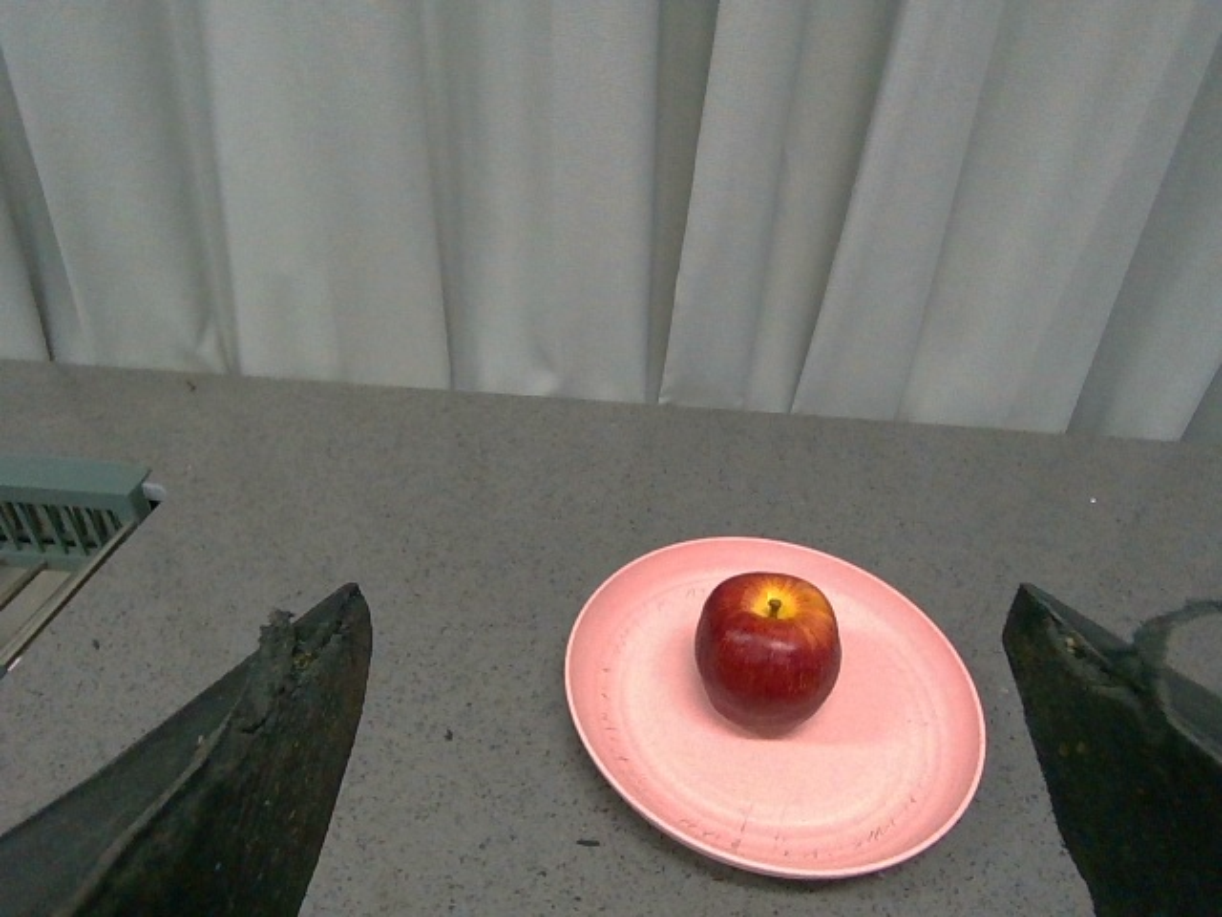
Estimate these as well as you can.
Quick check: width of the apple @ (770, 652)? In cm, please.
~7.4 cm
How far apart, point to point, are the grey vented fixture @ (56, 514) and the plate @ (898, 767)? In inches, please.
~25.2 in
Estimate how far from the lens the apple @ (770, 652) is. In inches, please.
~14.9 in
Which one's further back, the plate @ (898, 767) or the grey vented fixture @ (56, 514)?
the grey vented fixture
